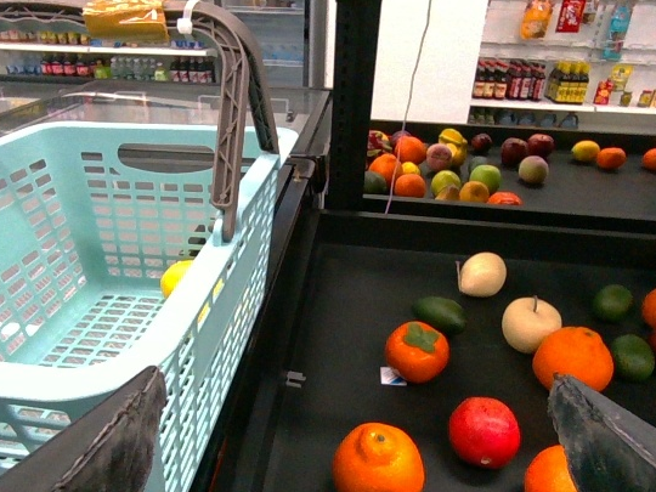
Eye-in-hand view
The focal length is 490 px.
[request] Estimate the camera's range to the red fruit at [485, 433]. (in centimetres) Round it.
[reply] 53 cm
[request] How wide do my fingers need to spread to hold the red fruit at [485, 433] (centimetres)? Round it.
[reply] 8 cm
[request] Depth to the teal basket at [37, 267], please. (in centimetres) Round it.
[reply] 47 cm
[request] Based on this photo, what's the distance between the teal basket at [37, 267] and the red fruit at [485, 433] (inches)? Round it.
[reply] 19 in
